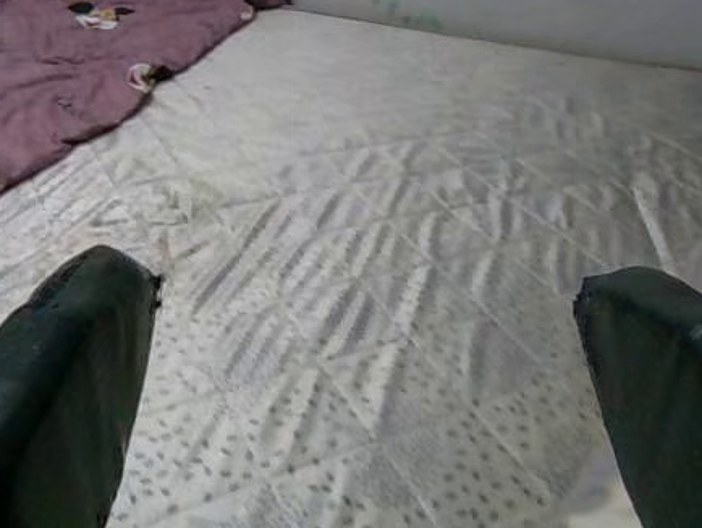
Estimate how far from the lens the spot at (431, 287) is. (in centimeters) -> about 74 cm
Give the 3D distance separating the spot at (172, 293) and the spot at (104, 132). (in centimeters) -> about 41 cm
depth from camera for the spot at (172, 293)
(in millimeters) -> about 695 mm
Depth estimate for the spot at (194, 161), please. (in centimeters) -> about 93 cm
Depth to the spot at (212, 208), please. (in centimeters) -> about 83 cm
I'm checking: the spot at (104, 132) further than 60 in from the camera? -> no
